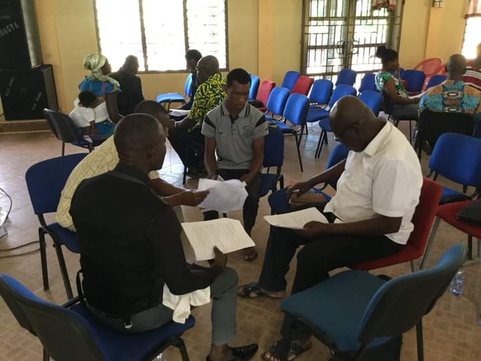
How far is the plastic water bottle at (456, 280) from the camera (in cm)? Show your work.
Endpoints: (460, 268), (457, 295)
Actual span ≈ 17.1 cm
Span in the image = √((460 - 457)² + (295 - 268)²) = 27 px
Focal length ≈ 410 px
Depth = focal length × actual span / span in the image = 410 × 17.1 / 27 = 259.7 cm
